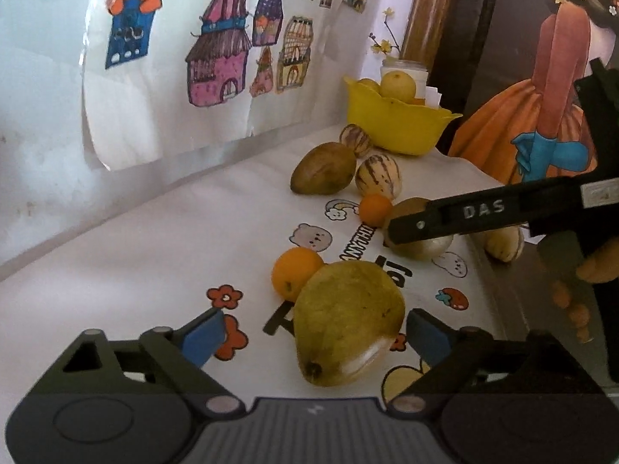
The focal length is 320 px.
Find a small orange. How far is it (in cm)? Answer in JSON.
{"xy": [294, 279], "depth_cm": 18.2}
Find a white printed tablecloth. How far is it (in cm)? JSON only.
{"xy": [142, 281], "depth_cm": 17.6}
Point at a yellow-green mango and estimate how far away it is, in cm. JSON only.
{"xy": [348, 324], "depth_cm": 13.0}
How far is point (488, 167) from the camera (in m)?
0.791
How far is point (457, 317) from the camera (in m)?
0.217
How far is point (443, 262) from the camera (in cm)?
27.8
